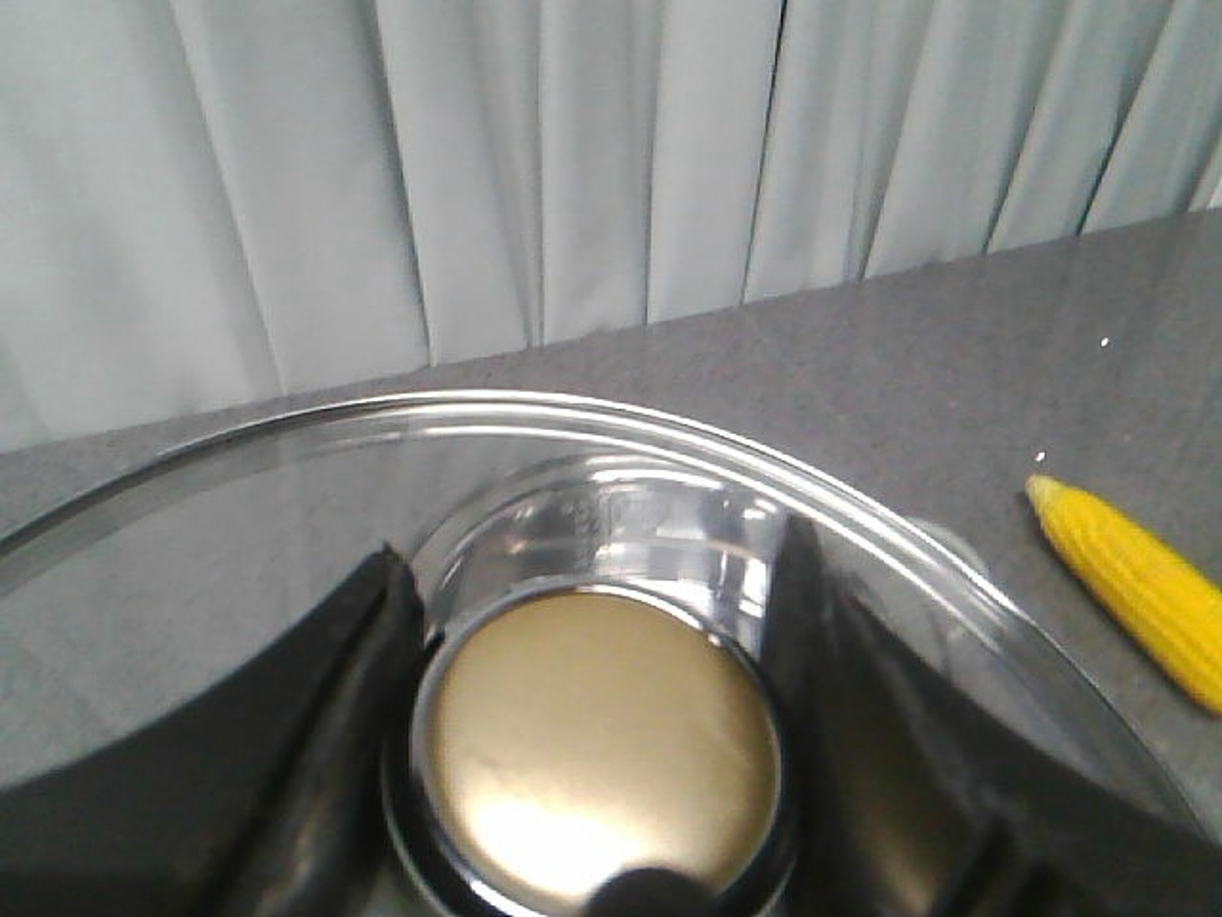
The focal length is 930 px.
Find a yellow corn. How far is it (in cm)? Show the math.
Location: (1152, 591)
Edges: (1110, 610), (1173, 551)
Apparent span = sqrt((1173 - 1110)**2 + (610 - 551)**2) = 86 px
Physical span ~ 4.8 cm
Distance = focal length * physical span / apparent span = 930 * 4.8 / 86 = 51.9 cm
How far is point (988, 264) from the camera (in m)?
0.896
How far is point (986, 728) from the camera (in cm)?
8.1
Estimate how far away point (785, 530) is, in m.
0.129
